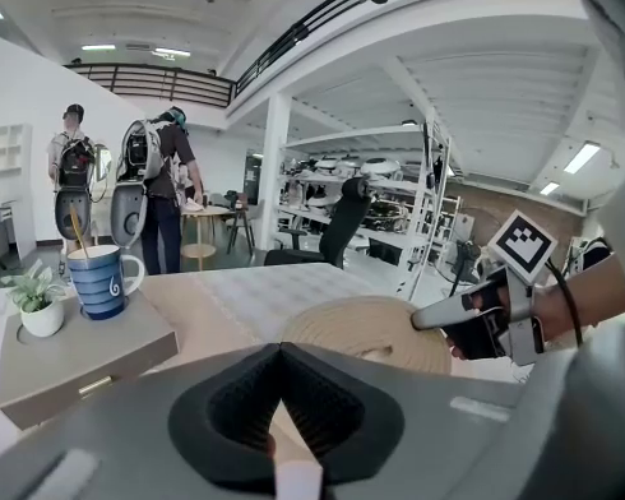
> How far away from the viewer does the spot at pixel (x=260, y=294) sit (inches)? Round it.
17
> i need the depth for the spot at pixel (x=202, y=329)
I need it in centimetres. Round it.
27
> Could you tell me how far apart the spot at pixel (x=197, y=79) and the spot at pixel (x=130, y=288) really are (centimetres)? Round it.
544
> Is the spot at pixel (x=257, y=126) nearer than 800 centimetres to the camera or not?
Yes.
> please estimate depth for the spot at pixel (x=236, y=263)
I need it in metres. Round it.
2.25
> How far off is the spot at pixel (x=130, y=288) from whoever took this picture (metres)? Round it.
0.21
